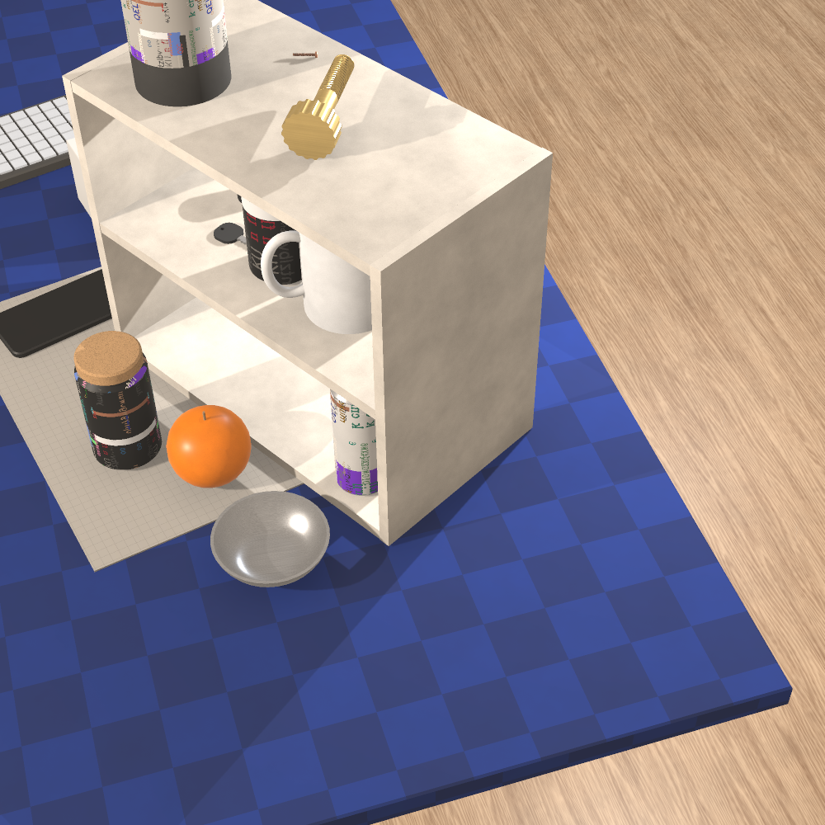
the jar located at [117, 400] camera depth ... 140 cm
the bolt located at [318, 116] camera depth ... 123 cm
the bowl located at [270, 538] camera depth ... 141 cm
